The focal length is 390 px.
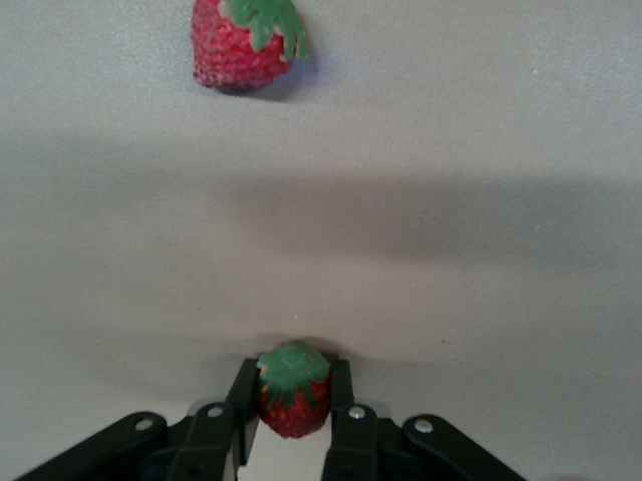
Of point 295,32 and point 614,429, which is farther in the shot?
point 614,429

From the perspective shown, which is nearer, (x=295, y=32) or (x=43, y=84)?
(x=295, y=32)

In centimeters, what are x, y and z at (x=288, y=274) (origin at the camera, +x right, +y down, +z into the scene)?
(-1.3, 1.2, 14.9)

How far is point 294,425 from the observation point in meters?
0.130

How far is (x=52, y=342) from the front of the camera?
16.5 cm

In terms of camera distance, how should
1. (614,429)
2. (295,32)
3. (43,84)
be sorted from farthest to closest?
1. (614,429)
2. (43,84)
3. (295,32)

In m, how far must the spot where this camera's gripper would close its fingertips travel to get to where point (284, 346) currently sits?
0.022

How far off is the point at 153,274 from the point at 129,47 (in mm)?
81

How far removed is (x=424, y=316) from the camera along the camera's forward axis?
0.150 metres

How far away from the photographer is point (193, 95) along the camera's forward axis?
132mm

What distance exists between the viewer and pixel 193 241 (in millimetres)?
147

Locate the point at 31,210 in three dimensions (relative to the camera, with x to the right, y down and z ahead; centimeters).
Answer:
(-11.2, -1.2, 14.8)

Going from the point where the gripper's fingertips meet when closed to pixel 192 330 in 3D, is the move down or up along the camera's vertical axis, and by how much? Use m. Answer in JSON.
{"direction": "up", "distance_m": 0.024}

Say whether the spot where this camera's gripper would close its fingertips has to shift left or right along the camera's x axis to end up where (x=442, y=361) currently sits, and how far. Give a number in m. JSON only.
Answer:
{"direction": "right", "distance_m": 0.059}

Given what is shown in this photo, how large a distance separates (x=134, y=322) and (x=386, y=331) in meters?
0.103

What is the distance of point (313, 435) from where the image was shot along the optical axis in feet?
0.560

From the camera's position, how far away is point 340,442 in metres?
0.102

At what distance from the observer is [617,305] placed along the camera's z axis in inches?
5.63

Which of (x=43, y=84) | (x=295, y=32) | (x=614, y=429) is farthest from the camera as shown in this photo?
(x=614, y=429)

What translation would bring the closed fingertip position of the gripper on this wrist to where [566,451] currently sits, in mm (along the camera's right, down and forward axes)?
(114, 30, 0)

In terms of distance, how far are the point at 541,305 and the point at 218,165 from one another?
0.130 m

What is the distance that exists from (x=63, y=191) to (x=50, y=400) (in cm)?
9.8

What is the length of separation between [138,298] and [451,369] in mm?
130

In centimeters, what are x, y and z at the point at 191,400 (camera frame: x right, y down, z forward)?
(-5.8, 6.9, 16.9)

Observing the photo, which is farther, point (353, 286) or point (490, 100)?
point (353, 286)

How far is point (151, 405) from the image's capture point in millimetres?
171

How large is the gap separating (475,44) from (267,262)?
0.102m
